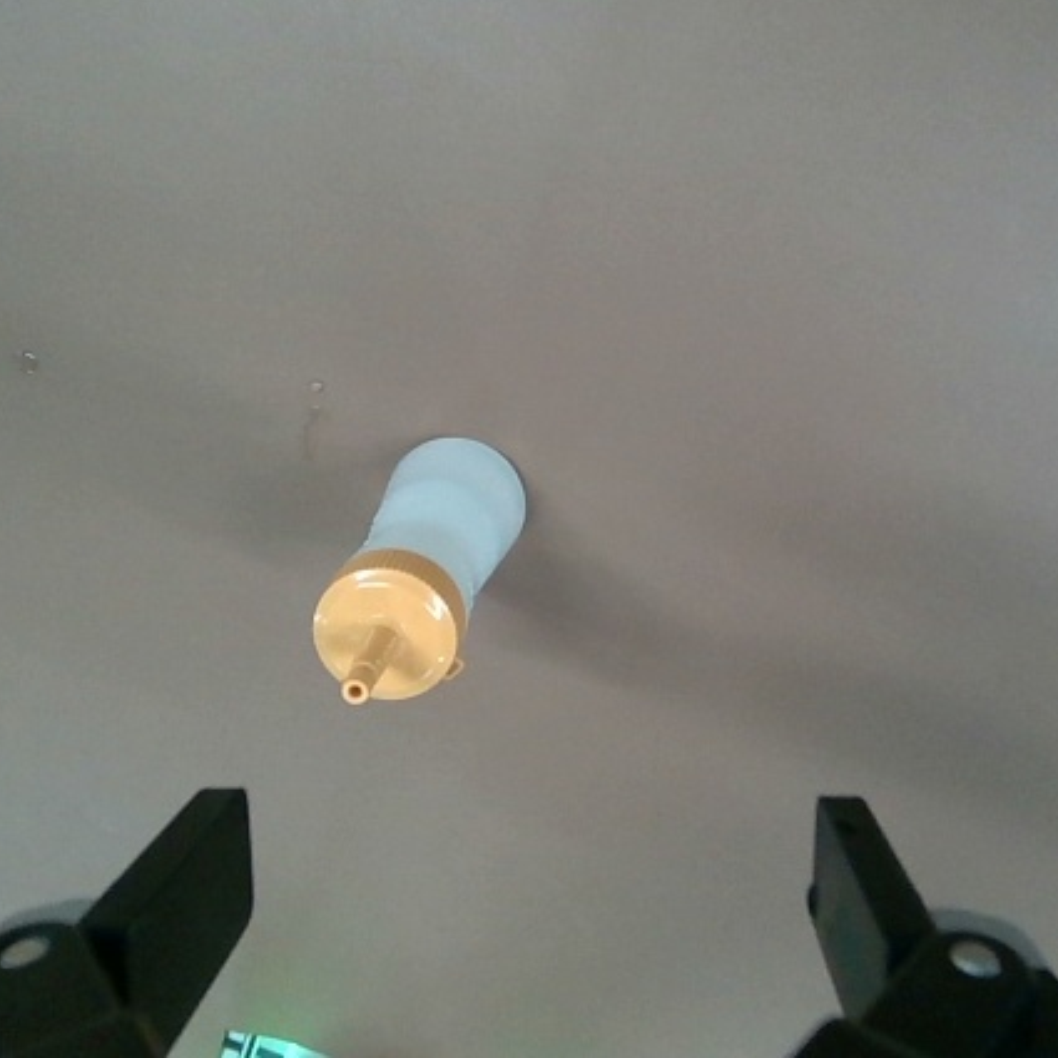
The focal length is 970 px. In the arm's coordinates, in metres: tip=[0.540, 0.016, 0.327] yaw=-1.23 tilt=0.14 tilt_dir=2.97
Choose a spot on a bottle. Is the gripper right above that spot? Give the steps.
Bottle: at (394, 608)
Spot straight below the gripper: (620, 426)
Error right in the image: about -0.075 m
Error up in the image: about -0.034 m
Image right, in the arm's axes = (cos(yaw), sin(yaw)) = (cos(-1.23), sin(-1.23)) = (0.334, -0.942)
Image up, in the arm's axes = (-sin(yaw), cos(yaw)) = (0.942, 0.334)
Move = error right * image right + error up * image up = -0.075 * (0.334, -0.942) + (-0.034) * (0.942, 0.334) = (-0.057, 0.059) m
Goal = tip + move = (0.540, 0.016) + (-0.057, 0.059) = (0.483, 0.075) m
Distance to move = sqrt((-0.057)^2 + 0.059^2) = 0.082 m
Lined up (within 0.02 m)? 0.082 >= 0.02, so no
